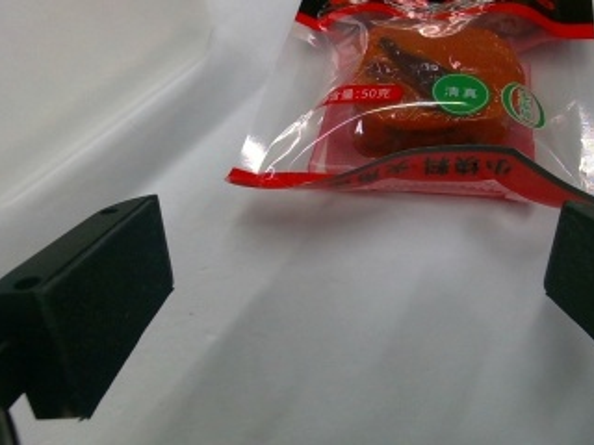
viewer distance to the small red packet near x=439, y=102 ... 12 centimetres
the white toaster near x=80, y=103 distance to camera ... no white toaster in view
